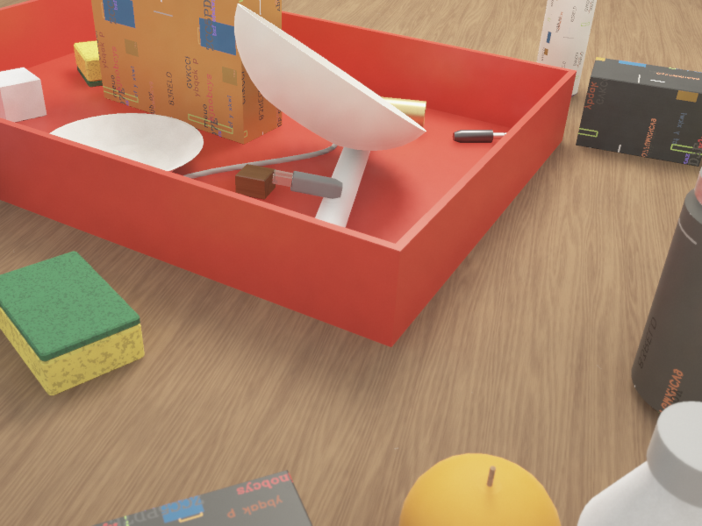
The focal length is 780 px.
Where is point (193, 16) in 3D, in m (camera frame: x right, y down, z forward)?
(-0.146, -0.230, 0.723)

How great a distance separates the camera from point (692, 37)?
1153 mm

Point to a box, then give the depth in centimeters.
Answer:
[643, 111], 76.2 centimeters

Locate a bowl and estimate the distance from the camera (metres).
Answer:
(318, 89), 0.580 metres

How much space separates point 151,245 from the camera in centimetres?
58.5

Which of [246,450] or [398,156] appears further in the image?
[398,156]

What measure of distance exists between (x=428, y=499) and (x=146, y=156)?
48.9cm

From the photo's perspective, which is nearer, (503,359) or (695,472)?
(695,472)

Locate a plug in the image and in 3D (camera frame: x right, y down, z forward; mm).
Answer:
[476,136], at (125, -127, 780)

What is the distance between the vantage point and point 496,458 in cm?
35.1

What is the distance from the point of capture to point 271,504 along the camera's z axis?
307mm

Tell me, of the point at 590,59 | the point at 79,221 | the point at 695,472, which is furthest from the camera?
the point at 590,59

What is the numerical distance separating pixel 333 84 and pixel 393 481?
0.297 metres

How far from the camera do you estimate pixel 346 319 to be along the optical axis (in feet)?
1.710

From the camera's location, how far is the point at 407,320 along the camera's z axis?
526 millimetres

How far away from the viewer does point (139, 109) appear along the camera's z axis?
823 mm

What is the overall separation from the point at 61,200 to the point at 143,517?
37.8 cm

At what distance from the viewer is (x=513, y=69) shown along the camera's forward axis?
2.607 feet

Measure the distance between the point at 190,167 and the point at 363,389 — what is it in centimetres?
32.8

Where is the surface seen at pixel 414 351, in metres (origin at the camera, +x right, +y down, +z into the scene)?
(0.042, 0.058, 0.510)
